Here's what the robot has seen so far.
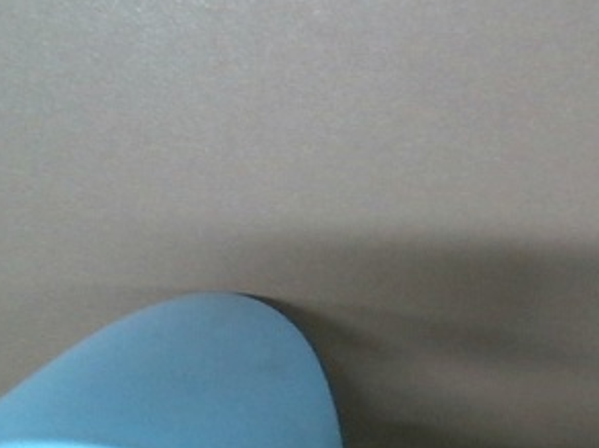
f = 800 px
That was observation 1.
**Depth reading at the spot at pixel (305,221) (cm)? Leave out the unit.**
21.6

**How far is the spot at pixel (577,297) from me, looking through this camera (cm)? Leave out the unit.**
20.9

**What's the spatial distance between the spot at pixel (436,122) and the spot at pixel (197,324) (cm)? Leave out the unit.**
8.1

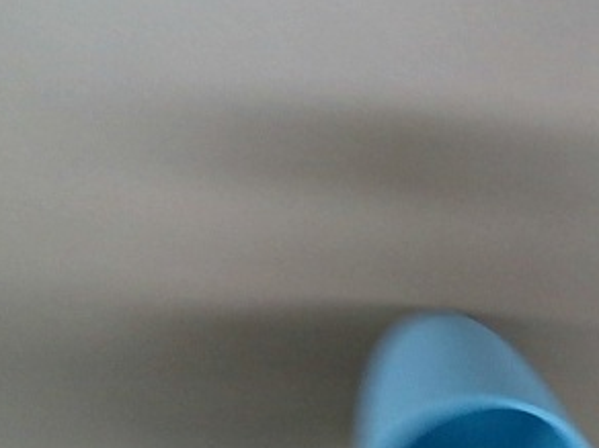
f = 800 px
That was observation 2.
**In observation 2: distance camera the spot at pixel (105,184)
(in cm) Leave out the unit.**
34.1

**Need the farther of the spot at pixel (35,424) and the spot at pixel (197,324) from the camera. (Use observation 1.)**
spot at pixel (197,324)

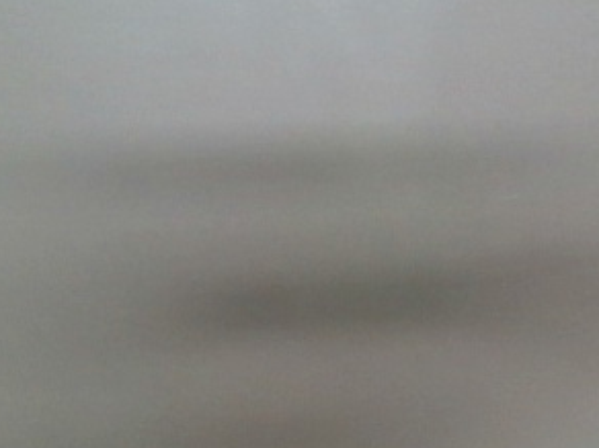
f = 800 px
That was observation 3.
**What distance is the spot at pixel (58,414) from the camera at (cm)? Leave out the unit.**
59.4

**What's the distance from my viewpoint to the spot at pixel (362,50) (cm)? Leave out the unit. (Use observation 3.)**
52.1

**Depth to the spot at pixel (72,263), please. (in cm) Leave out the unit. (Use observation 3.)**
56.4

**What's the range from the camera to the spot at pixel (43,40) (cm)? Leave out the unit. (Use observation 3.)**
52.5

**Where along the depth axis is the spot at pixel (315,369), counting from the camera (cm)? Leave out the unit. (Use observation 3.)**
58.0

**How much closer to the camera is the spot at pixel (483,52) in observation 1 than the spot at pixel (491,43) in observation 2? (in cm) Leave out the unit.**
11.2

